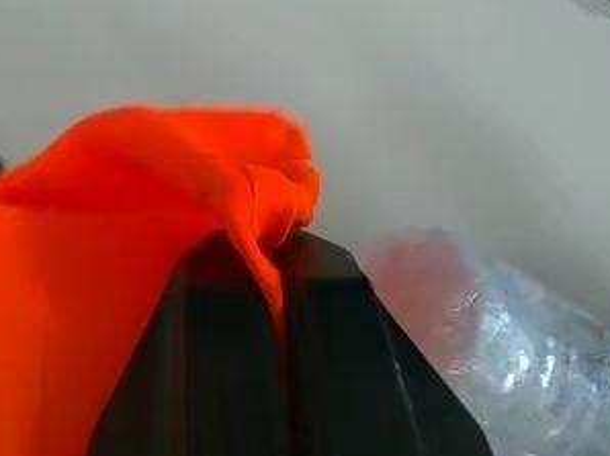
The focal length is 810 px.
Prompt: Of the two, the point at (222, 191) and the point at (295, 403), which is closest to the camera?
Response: The point at (295, 403) is in front.

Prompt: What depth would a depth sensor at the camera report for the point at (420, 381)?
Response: Roughly 7.0 cm from the viewpoint.

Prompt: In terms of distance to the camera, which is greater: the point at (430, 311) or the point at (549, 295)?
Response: The farther one is the point at (549, 295).

